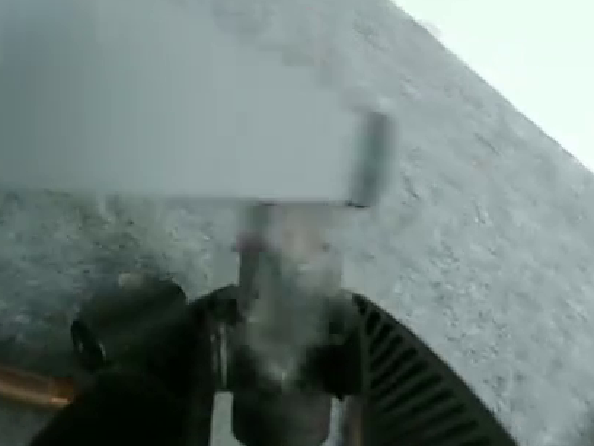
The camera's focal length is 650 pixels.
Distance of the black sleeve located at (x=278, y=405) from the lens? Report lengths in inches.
4.7
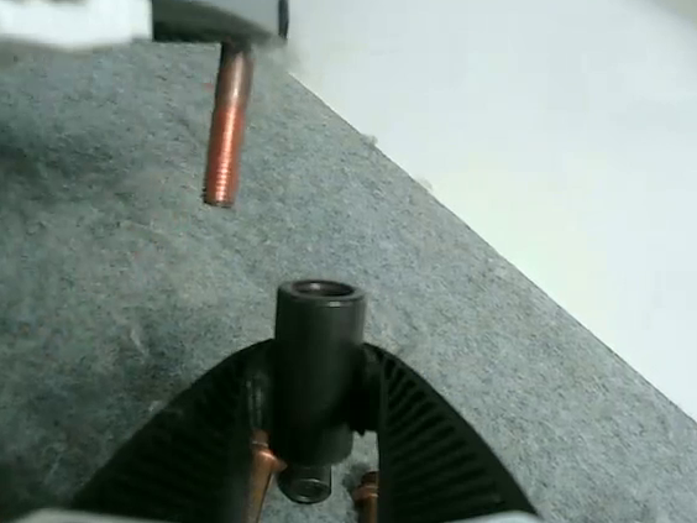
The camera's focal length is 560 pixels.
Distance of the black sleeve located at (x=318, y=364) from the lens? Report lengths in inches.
4.8
